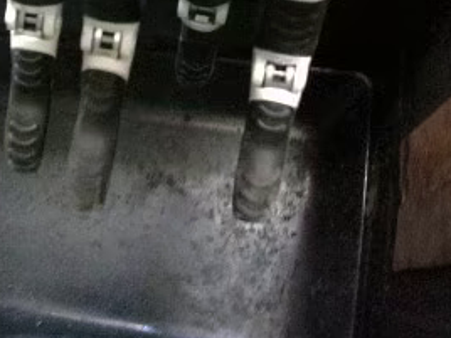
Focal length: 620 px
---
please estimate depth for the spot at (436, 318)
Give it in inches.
Around 7.6 inches.

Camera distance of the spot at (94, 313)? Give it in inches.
Approximately 13.2 inches.

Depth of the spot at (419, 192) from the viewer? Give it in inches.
9.1 inches, roughly.

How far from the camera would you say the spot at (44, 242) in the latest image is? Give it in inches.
The depth is 13.5 inches.

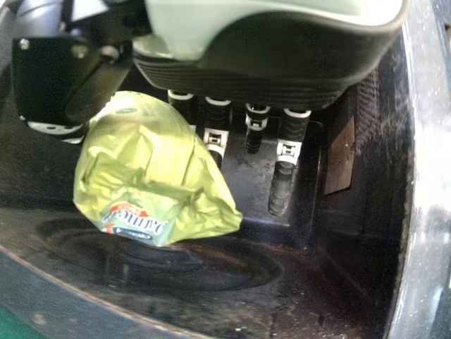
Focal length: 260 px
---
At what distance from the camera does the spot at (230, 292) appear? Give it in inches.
Roughly 5.3 inches from the viewpoint.

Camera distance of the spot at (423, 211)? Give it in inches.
3.0 inches from the camera.

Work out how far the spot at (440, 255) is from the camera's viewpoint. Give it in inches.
About 2.8 inches.

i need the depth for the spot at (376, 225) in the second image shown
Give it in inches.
Its depth is about 4.3 inches.

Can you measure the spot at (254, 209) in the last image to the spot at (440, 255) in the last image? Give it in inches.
~12.2 inches

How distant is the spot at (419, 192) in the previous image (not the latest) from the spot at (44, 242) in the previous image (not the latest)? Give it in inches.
8.3 inches

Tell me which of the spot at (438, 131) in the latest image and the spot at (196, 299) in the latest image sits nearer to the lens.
The spot at (438, 131) in the latest image, by the look of it.

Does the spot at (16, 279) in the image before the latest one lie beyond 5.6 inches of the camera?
yes

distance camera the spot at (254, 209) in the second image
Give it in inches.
Somewhere near 14.7 inches.

